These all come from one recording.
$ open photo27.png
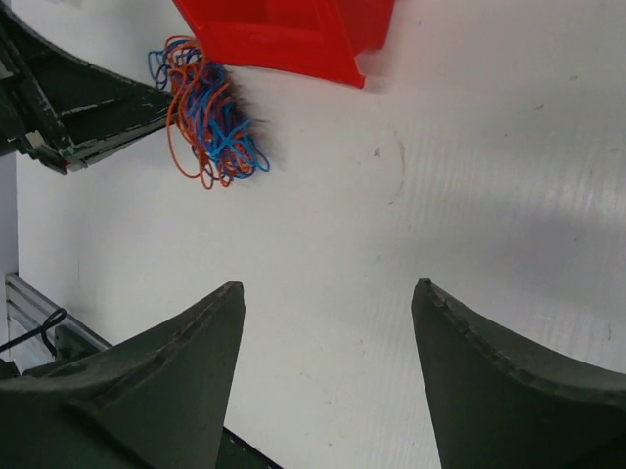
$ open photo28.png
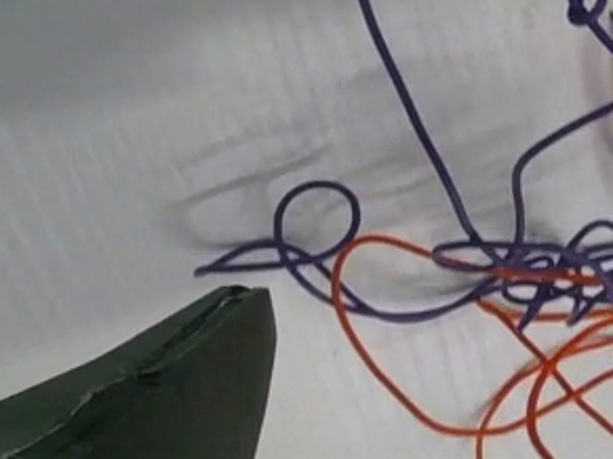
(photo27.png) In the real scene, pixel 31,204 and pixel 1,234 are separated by 14.8 centimetres, point to point.
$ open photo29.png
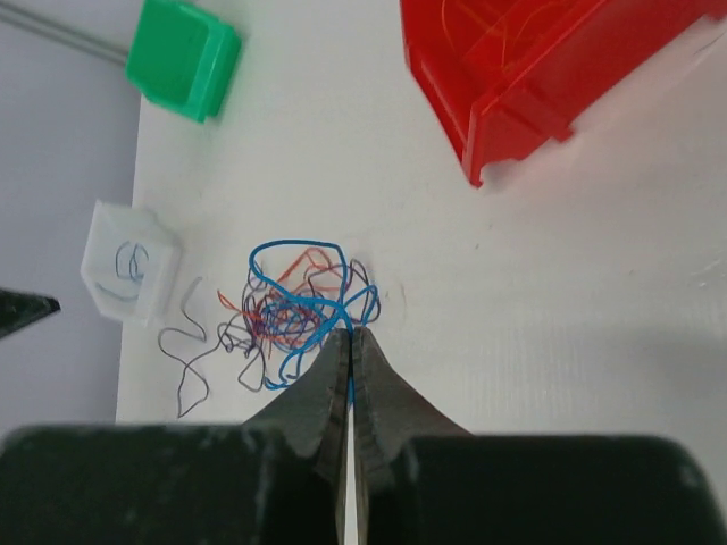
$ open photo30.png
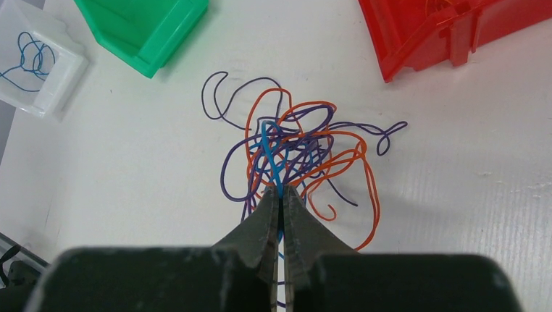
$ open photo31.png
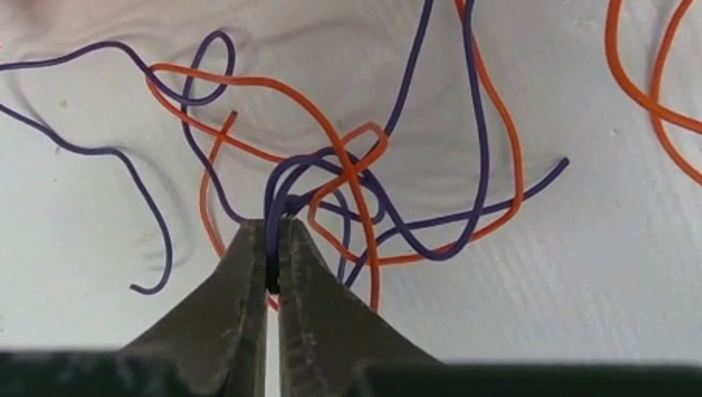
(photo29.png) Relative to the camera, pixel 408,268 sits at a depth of 37.3 centimetres.
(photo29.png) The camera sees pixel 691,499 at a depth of 3.0 centimetres.
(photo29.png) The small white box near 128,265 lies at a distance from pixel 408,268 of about 52.2 centimetres.
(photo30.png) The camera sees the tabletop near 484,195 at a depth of 22.1 centimetres.
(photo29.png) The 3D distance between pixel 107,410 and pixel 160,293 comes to 32.6 centimetres.
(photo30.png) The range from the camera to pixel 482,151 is 22.7 centimetres.
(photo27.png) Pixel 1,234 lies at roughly 66.7 centimetres from the camera.
